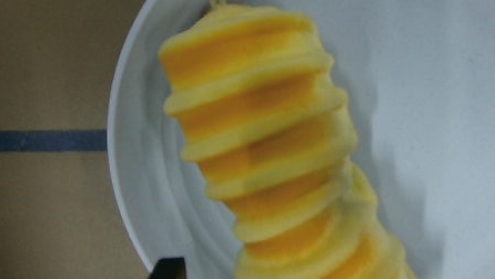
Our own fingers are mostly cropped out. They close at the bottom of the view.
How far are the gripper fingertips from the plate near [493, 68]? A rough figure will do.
10 cm
